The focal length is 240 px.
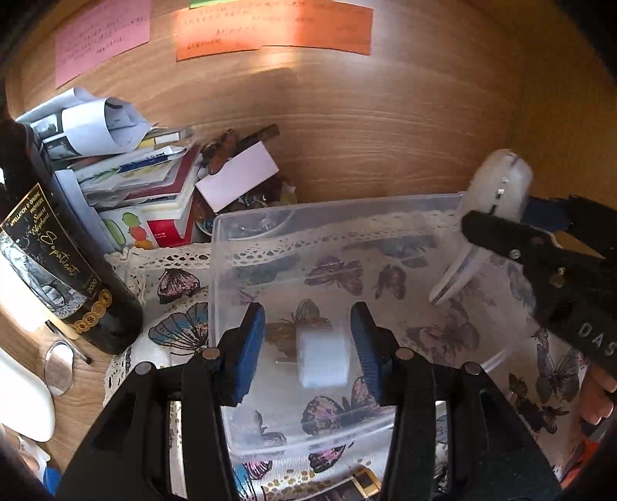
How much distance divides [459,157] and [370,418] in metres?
0.378

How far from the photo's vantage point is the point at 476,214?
0.100m

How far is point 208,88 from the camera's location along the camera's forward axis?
0.188 metres

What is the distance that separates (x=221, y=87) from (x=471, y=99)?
0.336m

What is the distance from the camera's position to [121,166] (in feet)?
0.426

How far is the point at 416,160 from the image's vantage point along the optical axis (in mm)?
302

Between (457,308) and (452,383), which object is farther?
(457,308)

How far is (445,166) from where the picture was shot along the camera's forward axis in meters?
0.316

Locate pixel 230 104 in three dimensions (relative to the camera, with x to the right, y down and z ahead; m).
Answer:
(-0.084, -0.153, 0.207)

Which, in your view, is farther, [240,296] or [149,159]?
[240,296]

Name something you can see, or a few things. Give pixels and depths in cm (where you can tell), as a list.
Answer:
- dark wine bottle [58,251]
- clear plastic box [220,270]
- wooden back panel [366,127]: 25.7 cm
- white plug adapter [323,358]
- butterfly-print cloth [177,285]: 18.9 cm
- counter [81,401]

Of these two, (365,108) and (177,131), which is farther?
(365,108)

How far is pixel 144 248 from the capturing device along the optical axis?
17.4 centimetres

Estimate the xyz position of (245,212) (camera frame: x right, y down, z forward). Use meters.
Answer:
(-0.048, -0.028, 0.174)

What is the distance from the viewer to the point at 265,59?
0.592 feet

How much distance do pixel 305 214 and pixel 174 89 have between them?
7.71 inches

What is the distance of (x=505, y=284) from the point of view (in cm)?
21.2

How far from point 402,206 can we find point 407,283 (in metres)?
0.076
